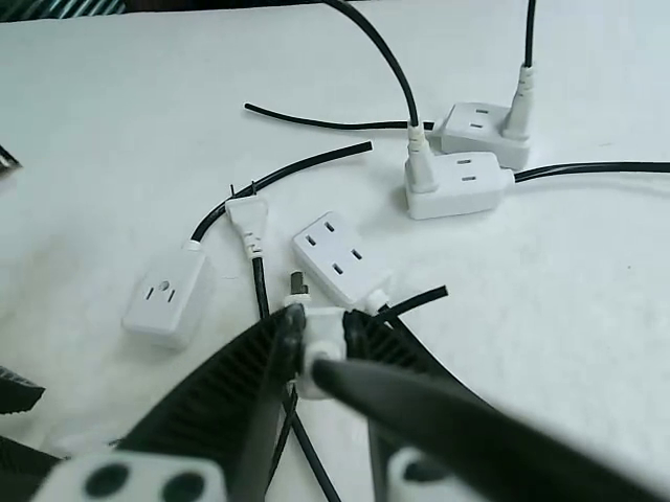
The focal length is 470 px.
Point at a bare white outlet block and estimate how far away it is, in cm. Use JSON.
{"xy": [339, 258], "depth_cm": 23.5}
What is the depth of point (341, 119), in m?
0.315
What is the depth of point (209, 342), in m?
0.244
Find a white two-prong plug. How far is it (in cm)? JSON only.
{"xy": [314, 337], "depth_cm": 12.2}
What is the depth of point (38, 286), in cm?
28.3
